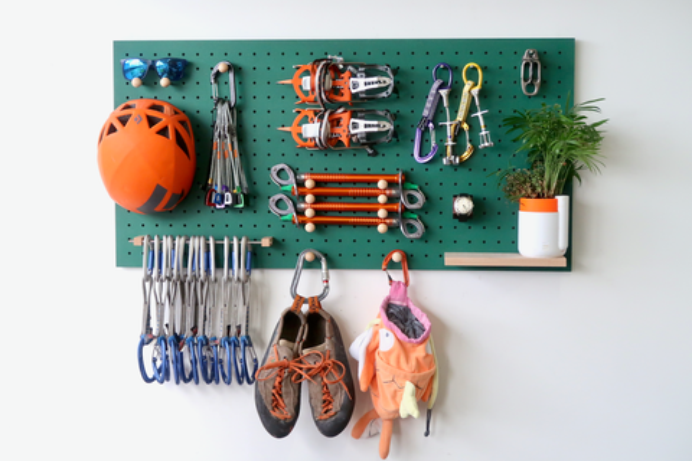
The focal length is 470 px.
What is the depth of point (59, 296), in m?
1.161
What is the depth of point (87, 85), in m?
1.135
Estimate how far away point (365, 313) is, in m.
1.130
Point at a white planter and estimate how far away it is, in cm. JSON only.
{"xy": [544, 226], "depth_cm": 100.2}
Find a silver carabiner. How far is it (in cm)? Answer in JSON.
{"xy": [300, 270], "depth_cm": 109.7}
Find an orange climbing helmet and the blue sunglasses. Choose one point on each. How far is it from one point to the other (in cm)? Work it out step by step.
Orange climbing helmet: at (147, 156), depth ≈ 97.2 cm
Blue sunglasses: at (160, 66), depth ≈ 106.9 cm
Difference in the image plane ≈ 21.8 cm
Depth difference = 106.9 − 97.2 = 9.7 cm
Straight-line distance = √(difference in the image plane² + depth difference²) = √(21.8² + 9.7²) = 23.9 cm
